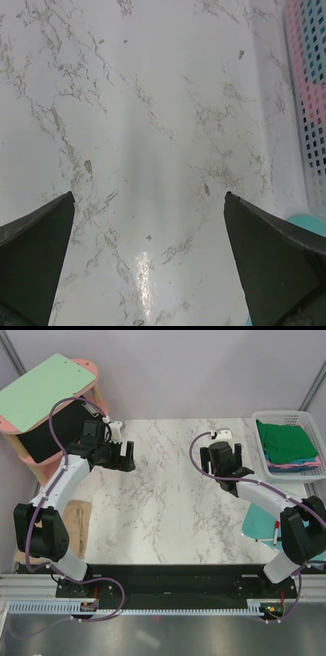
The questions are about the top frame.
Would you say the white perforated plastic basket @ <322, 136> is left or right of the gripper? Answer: The answer is right.
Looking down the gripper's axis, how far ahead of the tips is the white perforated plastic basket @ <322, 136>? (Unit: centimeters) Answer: 11cm ahead.
